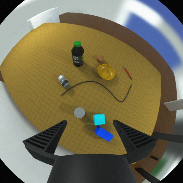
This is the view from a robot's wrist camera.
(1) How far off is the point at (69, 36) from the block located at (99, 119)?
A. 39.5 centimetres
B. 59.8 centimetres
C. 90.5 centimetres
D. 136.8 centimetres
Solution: B
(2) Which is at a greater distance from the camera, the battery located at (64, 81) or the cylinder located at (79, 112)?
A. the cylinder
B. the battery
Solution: B
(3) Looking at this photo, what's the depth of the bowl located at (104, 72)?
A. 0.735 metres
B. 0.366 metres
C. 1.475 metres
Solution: B
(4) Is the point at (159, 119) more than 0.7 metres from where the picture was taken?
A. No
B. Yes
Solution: B
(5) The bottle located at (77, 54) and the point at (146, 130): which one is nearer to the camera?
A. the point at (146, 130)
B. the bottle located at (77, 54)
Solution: B
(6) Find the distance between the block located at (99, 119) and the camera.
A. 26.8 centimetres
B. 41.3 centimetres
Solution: A
